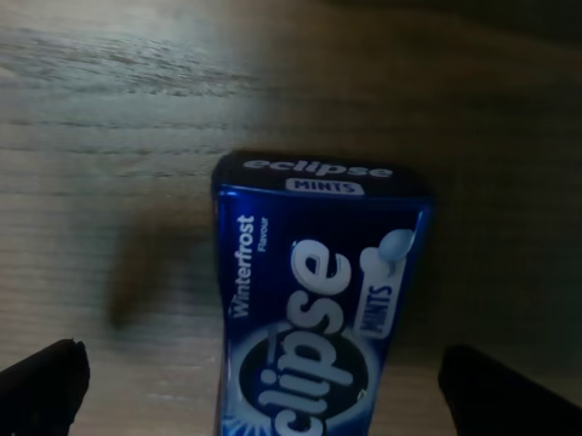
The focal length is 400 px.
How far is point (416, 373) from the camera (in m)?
0.11
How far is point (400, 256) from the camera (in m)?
0.07
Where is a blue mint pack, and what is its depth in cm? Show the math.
Position in the image: (314, 291)
Opposite edges: (221, 294), (401, 294)
Apparent size = 401 - 221 = 180 px
Real size ≈ 3.4 cm
Distance = focal length * real size / apparent size = 400 * 3.4 / 180 = 7.6 cm
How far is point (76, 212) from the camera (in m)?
0.09
